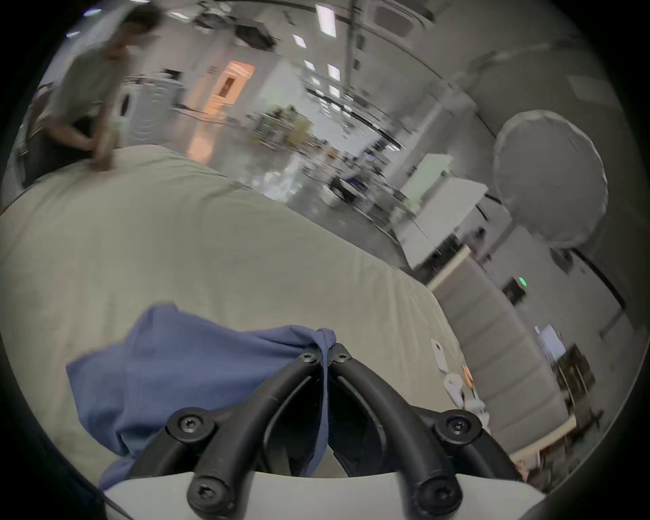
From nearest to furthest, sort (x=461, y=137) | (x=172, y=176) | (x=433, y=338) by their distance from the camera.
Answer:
1. (x=172, y=176)
2. (x=433, y=338)
3. (x=461, y=137)

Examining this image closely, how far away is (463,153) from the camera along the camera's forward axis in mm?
4149

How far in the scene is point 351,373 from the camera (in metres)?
0.075

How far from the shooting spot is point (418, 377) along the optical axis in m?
0.493

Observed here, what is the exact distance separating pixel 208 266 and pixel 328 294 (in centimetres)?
34.9

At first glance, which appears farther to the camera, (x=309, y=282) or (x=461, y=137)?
(x=461, y=137)

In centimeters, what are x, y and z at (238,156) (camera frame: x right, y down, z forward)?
(-154.4, -185.1, 289.1)

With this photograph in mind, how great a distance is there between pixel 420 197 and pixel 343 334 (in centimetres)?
376.9

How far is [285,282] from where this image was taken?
52.1 centimetres

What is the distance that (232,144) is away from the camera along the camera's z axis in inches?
131.32

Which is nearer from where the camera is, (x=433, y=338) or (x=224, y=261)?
(x=224, y=261)

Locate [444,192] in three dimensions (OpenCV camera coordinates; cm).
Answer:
(212.2, -121.3, 287.8)

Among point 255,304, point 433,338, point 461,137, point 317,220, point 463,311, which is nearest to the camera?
point 255,304

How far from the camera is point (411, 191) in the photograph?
11.990 feet

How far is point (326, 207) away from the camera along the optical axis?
3.030m

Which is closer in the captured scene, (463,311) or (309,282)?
(309,282)

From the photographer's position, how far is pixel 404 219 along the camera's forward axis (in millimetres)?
3883

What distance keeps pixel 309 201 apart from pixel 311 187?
0.873 metres

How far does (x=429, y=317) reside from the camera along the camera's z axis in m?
0.850

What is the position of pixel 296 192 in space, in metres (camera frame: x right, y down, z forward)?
(-0.446, -1.062, 2.867)

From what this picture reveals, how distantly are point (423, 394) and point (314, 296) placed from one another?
456 millimetres

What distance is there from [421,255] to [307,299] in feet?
9.137

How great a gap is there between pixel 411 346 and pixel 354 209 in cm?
354.7
